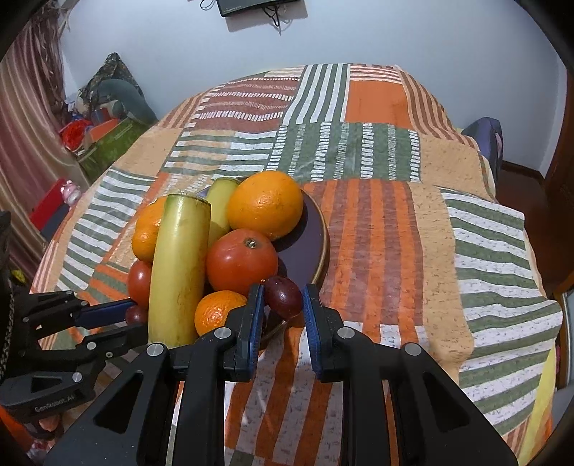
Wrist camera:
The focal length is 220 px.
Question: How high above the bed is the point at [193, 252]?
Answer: 5.1 cm.

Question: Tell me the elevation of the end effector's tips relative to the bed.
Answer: 2.1 cm.

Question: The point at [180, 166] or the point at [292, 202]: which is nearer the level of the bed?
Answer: The point at [180, 166].

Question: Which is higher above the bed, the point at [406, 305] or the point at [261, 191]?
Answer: The point at [261, 191].

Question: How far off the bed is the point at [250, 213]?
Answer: 3.7 cm.

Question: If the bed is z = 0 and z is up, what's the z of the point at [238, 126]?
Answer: 2.0 cm.

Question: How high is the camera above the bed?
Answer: 14.0 cm.

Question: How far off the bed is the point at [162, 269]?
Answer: 5.4 cm.

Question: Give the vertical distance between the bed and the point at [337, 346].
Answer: 5.6 cm.

